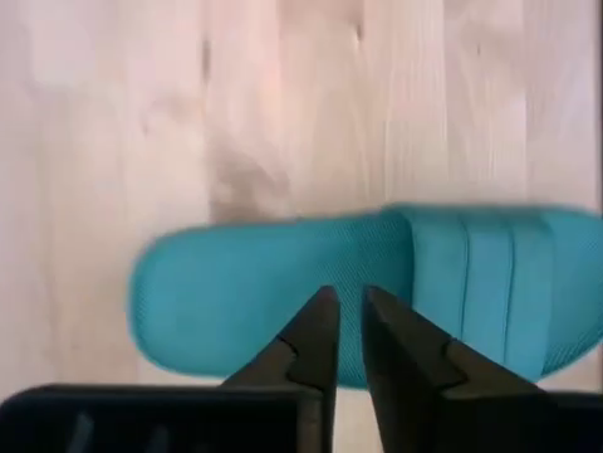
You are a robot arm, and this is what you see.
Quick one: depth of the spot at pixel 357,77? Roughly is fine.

Around 229 mm.

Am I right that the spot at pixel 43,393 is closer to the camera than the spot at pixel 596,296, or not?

yes

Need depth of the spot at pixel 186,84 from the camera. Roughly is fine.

Estimated at 225 mm.

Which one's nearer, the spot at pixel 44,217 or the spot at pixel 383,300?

The spot at pixel 383,300 is nearer.

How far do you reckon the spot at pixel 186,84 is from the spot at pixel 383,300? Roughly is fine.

About 183 mm apart.

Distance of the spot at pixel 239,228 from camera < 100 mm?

no

